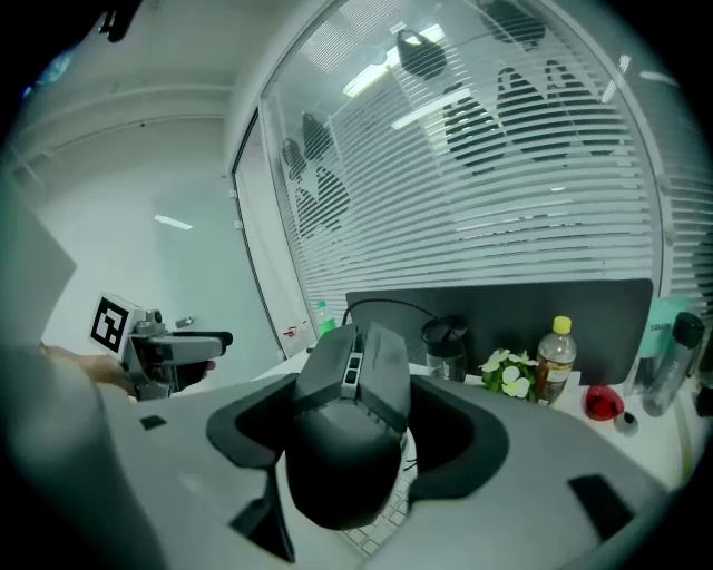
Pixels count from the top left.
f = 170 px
- Does the gap between the lens and point (252, 219) exceed 10 ft?
1) No 2) Yes
- 1)
- Tell which is farther away: point (206, 308) or point (271, 263).
1) point (271, 263) 2) point (206, 308)
- 1)
- Give me the depth of point (264, 294).
1) 7.1 ft 2) 5.0 ft
- 2)
- Is point (204, 279) at less than 2 ft from the camera?
1) No 2) Yes
- 1)
- If you stretched a string from point (481, 195) straight to point (206, 308), how long would it be?
1) 3.2 ft 2) 1.6 ft 3) 6.2 ft 4) 0.8 ft
- 3)
- Check whether point (282, 272) lies at a greater depth than point (481, 195).
1) Yes 2) No
- 1)
